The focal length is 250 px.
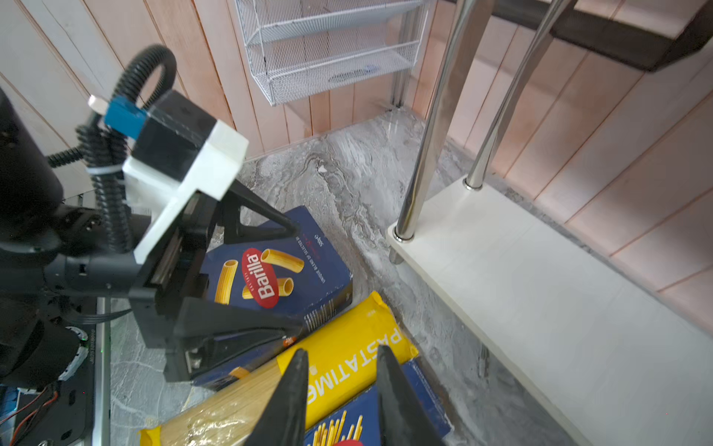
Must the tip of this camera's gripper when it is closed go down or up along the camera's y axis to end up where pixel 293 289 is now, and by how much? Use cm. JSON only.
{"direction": "down", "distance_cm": 2.9}

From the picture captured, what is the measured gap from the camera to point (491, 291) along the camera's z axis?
30.4 centimetres

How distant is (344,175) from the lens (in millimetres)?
523

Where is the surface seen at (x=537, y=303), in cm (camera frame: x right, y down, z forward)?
(23.6, 9.5, 29.5)

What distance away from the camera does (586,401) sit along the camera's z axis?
0.782ft

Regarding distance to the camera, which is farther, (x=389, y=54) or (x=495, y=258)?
(x=389, y=54)

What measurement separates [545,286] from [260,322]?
1.119 feet

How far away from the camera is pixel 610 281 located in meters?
0.311

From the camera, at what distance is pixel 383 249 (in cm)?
41.6

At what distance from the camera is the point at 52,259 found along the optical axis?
0.144 meters

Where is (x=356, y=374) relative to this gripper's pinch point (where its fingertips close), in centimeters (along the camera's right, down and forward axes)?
(2.1, 11.7, 19.1)

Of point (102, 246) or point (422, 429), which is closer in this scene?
point (422, 429)

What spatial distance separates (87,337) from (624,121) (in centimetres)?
79.3

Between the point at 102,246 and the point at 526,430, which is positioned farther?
the point at 526,430

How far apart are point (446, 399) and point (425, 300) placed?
0.113 m

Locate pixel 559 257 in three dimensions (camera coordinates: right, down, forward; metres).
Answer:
(0.295, 0.049, 0.331)

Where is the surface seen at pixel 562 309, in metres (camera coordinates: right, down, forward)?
(0.262, 0.099, 0.291)

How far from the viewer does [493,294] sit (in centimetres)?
30.1

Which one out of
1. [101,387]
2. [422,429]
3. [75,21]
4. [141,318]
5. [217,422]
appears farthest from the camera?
[75,21]

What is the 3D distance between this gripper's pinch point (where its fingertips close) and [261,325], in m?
0.082

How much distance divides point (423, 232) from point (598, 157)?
1.056 feet

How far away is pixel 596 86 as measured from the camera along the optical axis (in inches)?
14.76

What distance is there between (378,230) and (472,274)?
0.166 metres

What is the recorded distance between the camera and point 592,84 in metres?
0.378

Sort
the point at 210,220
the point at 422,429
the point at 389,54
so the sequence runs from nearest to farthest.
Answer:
the point at 422,429 → the point at 210,220 → the point at 389,54

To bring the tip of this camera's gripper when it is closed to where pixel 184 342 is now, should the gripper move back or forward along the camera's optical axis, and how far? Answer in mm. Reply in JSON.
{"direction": "forward", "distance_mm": 37}

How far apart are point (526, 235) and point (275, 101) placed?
0.437 meters
